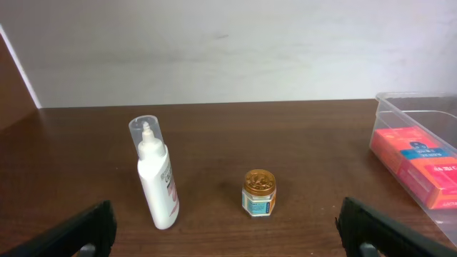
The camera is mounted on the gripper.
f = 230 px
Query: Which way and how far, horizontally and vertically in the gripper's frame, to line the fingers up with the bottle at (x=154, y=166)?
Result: 7.7 cm left, 6.8 cm down
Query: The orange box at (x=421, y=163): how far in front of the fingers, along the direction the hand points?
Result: approximately 18.2 cm
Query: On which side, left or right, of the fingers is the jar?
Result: right
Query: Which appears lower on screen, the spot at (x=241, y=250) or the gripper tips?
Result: the spot at (x=241, y=250)
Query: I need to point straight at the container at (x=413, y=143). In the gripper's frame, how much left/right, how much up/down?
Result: 25.3 cm right, 8.6 cm down
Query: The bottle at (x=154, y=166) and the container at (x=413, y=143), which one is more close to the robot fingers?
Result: the bottle
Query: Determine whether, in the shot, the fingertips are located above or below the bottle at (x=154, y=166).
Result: below
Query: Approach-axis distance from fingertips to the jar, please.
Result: approximately 15.2 cm
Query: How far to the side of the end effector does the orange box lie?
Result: 25.4 cm right
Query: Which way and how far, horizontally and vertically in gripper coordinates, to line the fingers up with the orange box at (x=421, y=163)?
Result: 25.4 cm right, 10.2 cm down
